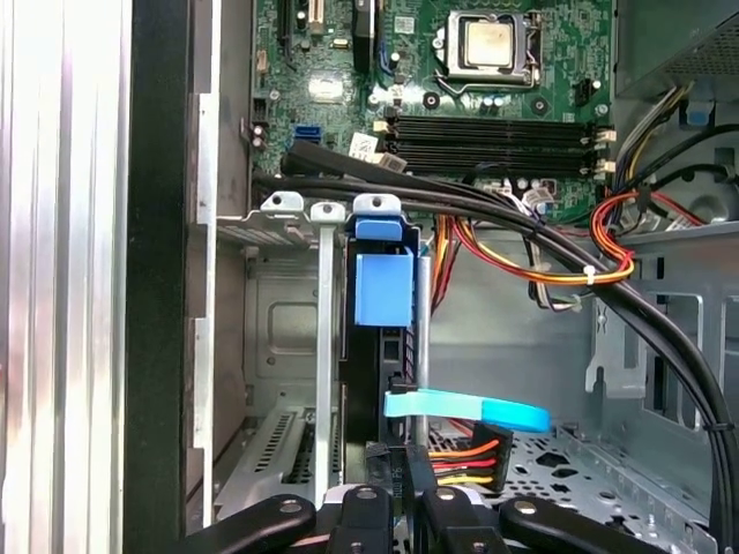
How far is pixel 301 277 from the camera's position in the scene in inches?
12.56

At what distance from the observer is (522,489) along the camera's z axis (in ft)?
0.79

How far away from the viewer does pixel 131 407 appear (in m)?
0.15

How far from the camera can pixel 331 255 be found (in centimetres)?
17.0

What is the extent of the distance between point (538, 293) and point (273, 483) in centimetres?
18.0

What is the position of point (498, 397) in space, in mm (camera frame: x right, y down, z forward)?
(93, 83, 330)

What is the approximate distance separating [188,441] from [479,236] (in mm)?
240

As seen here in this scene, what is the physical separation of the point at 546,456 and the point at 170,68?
28.9cm

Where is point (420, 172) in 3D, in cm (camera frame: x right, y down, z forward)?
(3.4, -7.4, 30.5)

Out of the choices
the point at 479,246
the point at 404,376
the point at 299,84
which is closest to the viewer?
the point at 404,376

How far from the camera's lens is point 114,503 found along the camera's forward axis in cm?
31.9

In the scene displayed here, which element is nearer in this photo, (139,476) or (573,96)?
(139,476)

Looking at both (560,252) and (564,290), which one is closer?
(560,252)

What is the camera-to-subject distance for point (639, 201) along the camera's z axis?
274 millimetres

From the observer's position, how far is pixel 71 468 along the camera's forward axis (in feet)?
1.04

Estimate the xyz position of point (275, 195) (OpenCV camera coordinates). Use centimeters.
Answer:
(-3.4, -3.1, 16.5)

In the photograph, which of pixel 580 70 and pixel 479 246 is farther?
pixel 580 70

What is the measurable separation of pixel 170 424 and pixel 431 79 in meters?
0.27

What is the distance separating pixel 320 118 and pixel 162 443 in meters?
0.23

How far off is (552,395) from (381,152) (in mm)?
211

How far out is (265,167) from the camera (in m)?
0.30

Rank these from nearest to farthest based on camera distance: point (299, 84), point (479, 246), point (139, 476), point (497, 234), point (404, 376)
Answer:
1. point (139, 476)
2. point (404, 376)
3. point (479, 246)
4. point (299, 84)
5. point (497, 234)

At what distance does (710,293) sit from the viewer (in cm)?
22.4
